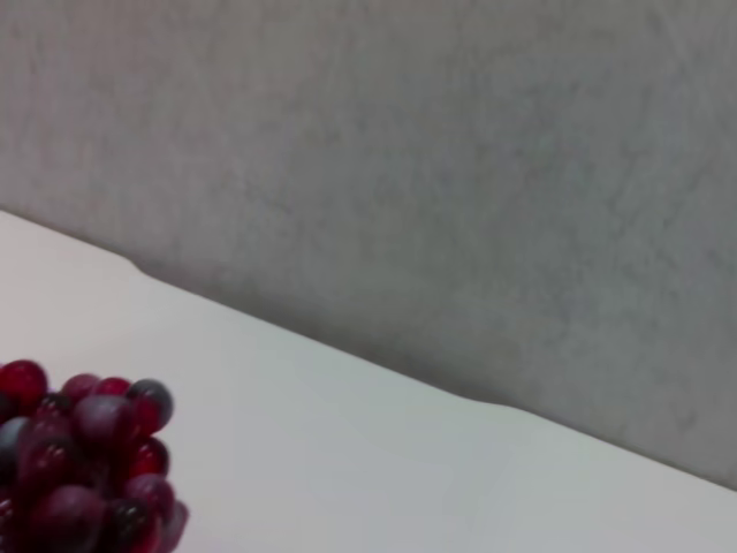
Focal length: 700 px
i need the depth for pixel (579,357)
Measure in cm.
About 55.0 centimeters

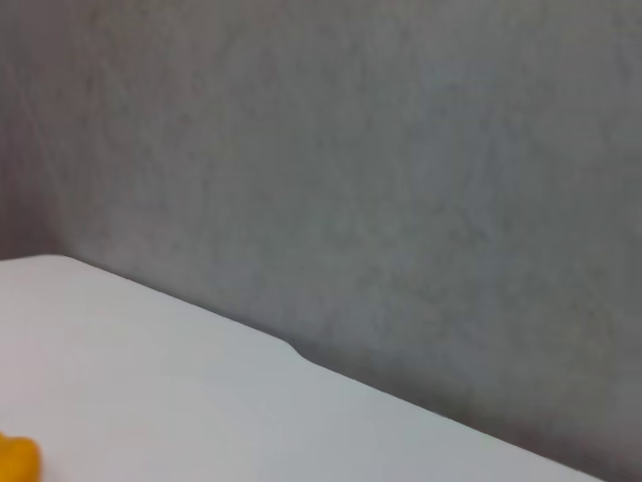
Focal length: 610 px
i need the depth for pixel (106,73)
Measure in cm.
About 80.6 centimeters

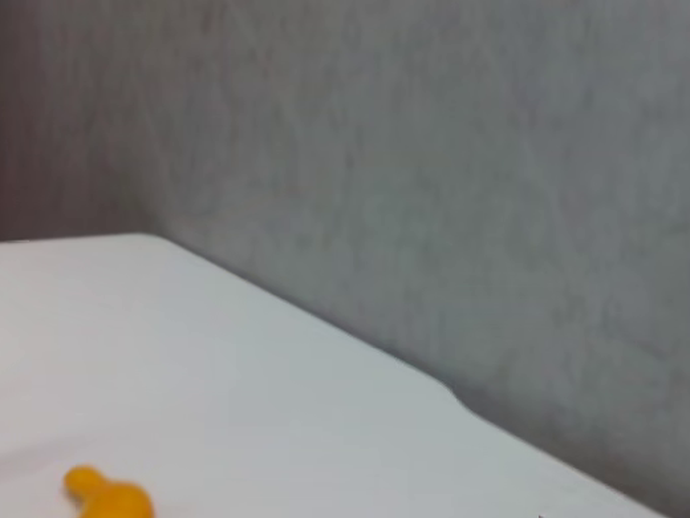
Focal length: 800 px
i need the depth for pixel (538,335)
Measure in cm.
About 62.6 centimeters

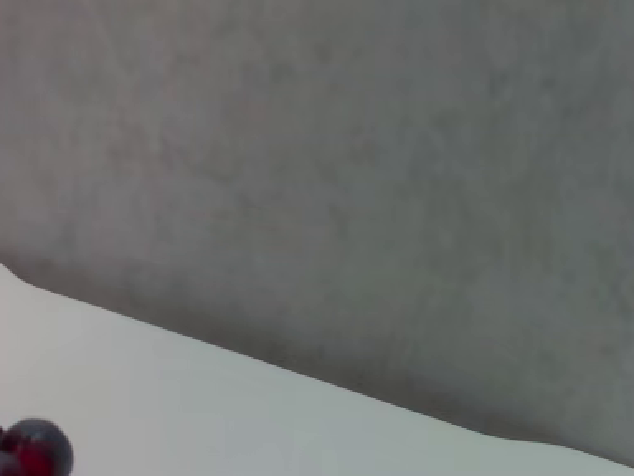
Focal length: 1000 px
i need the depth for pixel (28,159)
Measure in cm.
About 69.4 centimeters

